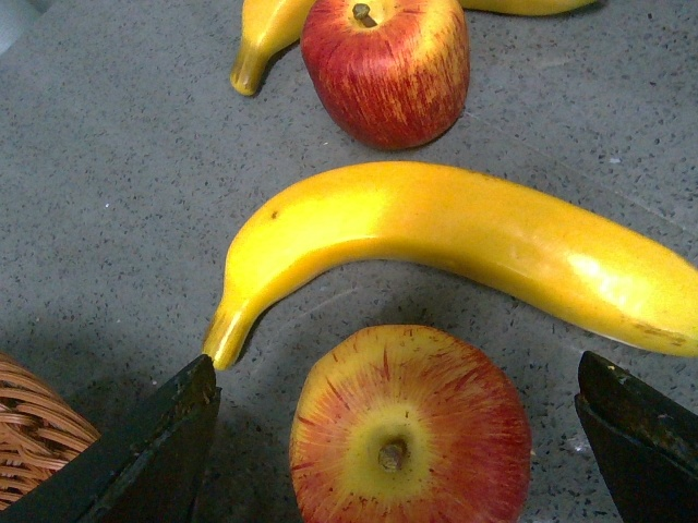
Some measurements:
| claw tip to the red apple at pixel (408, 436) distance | 2 centimeters |
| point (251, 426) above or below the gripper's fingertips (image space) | below |
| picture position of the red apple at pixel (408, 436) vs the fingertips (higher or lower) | lower |
